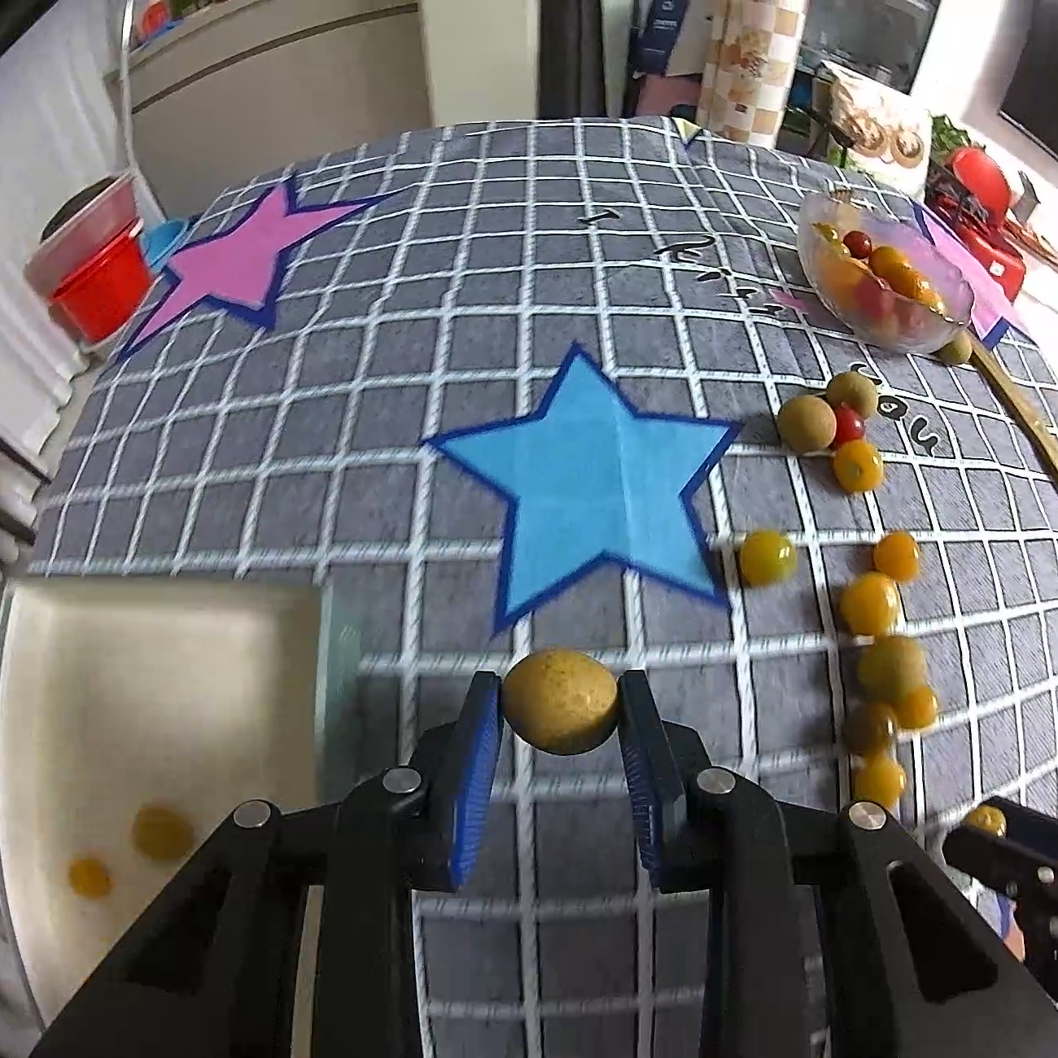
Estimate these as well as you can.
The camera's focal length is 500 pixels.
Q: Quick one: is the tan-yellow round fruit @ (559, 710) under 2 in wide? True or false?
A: true
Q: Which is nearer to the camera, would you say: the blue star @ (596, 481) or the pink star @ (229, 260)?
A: blue star
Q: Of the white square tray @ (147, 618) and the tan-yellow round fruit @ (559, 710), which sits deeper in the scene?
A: white square tray
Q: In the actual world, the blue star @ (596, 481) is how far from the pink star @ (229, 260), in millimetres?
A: 330
